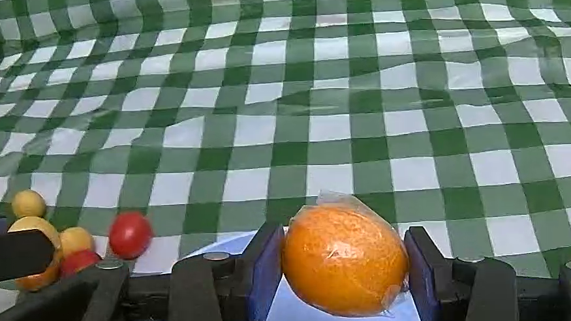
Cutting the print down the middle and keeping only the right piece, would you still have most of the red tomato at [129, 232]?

No.

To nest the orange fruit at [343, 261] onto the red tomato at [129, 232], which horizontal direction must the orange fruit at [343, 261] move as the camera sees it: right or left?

Left.

